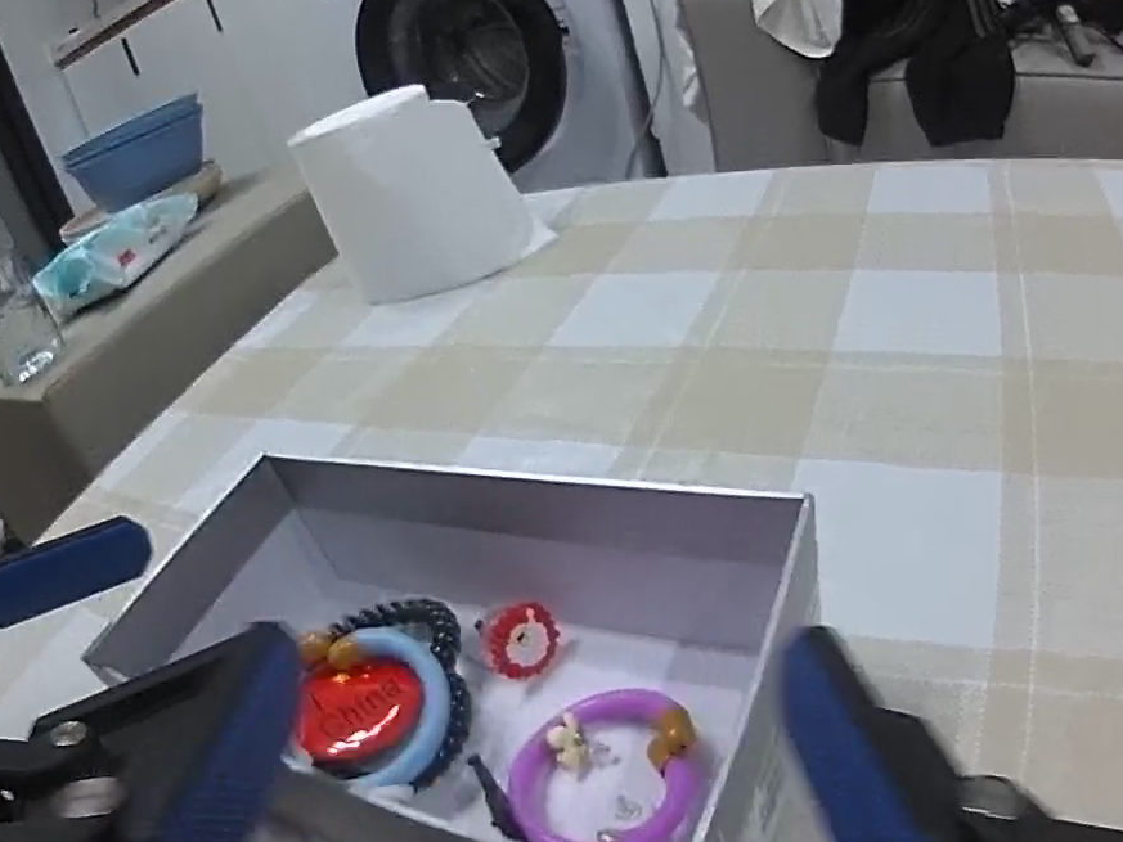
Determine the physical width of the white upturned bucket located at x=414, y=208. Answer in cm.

Around 12 cm.

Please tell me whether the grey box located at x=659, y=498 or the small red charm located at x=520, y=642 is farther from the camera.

The small red charm.

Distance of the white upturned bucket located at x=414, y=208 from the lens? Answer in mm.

Around 467 mm.

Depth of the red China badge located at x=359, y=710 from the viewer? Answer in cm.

Around 21 cm.

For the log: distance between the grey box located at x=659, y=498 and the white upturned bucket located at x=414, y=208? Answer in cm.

Around 33 cm.

